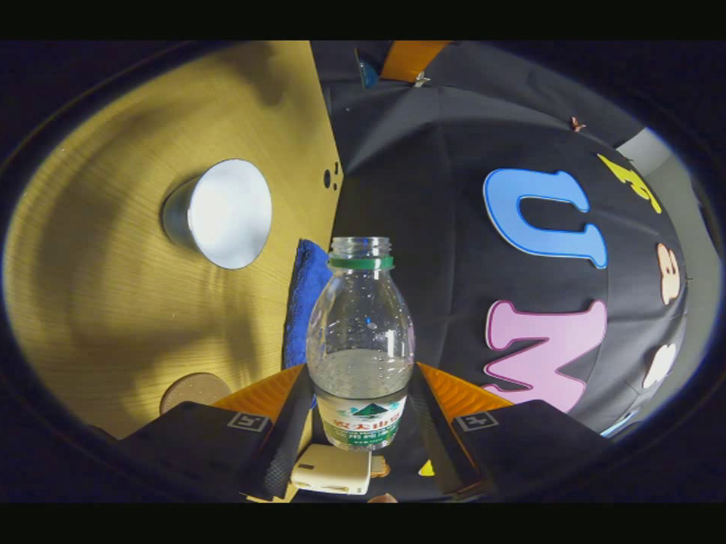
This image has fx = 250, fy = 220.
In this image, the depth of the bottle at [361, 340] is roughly 11 centimeters.
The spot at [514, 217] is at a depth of 52 centimeters.
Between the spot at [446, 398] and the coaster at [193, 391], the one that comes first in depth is the spot at [446, 398].
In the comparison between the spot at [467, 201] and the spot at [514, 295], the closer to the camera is the spot at [514, 295].
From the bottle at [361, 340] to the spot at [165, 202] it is 15 centimeters.
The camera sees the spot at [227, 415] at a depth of 7 centimeters.
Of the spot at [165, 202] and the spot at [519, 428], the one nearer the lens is the spot at [519, 428].
